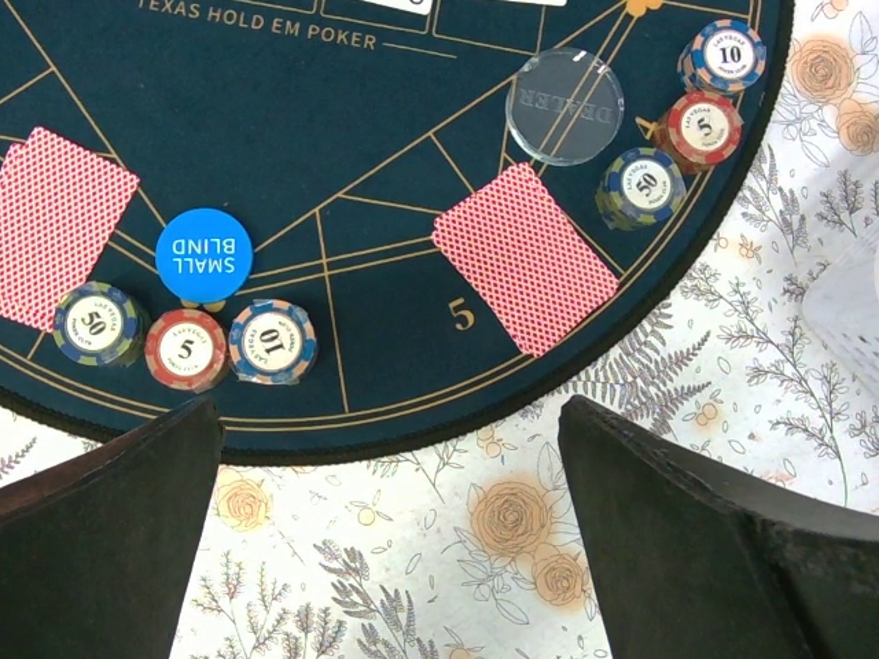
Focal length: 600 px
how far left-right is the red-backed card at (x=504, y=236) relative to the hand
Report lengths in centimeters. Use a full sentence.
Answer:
To be in line with the red-backed card at (x=504, y=236), the fingertips should slide 6.2 cm right.
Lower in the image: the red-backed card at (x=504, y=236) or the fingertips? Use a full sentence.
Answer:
The fingertips are lower in the image.
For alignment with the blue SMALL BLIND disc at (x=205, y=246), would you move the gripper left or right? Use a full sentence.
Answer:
The side of the gripper that the blue SMALL BLIND disc at (x=205, y=246) is on is the left.
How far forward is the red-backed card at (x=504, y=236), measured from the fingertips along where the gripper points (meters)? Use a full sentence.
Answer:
The along-axis distance from the fingertips to the red-backed card at (x=504, y=236) works out to 0.165 m.
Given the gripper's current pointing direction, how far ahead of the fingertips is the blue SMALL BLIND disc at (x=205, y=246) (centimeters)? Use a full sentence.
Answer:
Measured along the approach axis, the fingertips are short of the blue SMALL BLIND disc at (x=205, y=246) by 15.2 cm.
